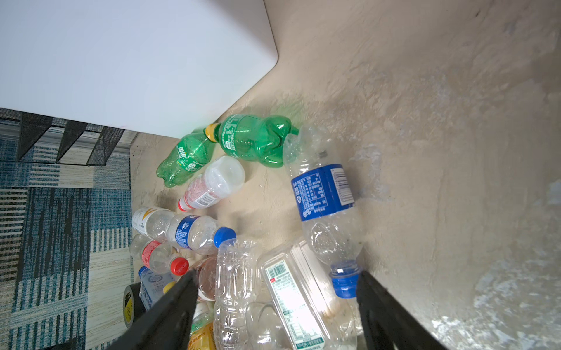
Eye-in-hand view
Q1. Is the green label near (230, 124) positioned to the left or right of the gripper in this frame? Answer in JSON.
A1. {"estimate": "left"}

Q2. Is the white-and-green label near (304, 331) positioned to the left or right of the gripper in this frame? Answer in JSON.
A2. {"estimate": "right"}

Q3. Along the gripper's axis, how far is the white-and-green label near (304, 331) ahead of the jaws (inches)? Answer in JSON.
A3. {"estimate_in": 1.4}

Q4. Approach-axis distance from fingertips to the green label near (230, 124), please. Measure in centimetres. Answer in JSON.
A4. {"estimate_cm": 20.4}

